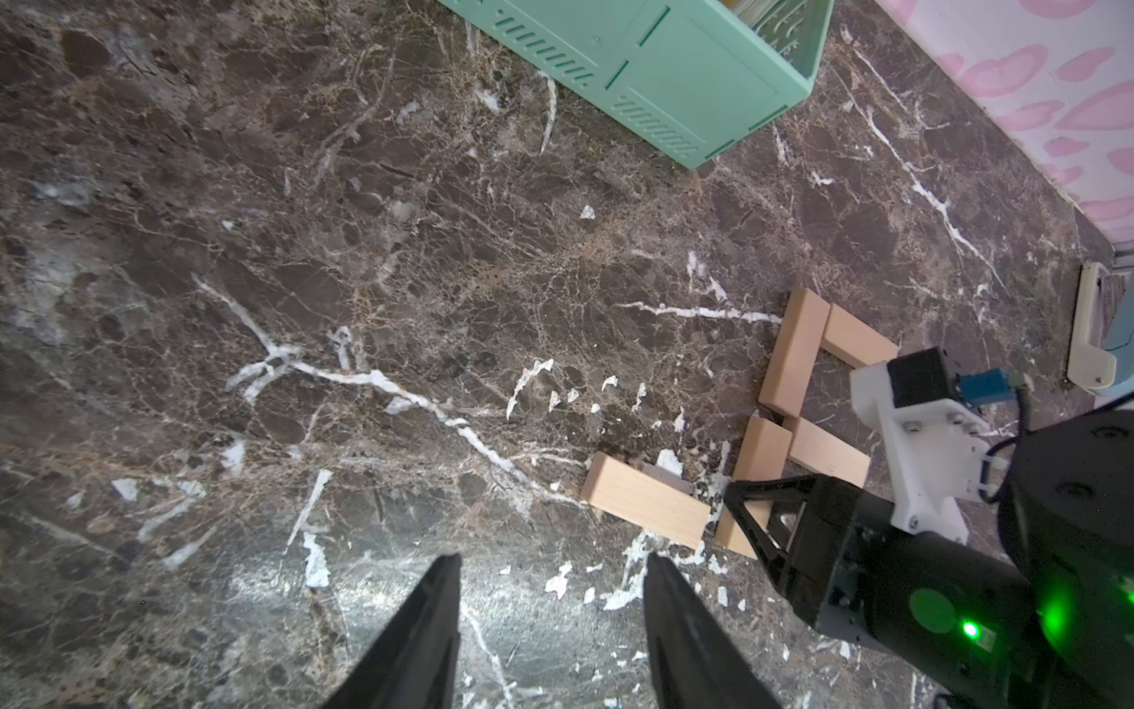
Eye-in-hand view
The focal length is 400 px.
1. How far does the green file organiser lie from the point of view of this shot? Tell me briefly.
About 21.2 cm.
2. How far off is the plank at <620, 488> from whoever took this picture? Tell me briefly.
24.3 cm.
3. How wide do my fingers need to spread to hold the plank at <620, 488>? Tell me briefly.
Probably around 2.9 cm.
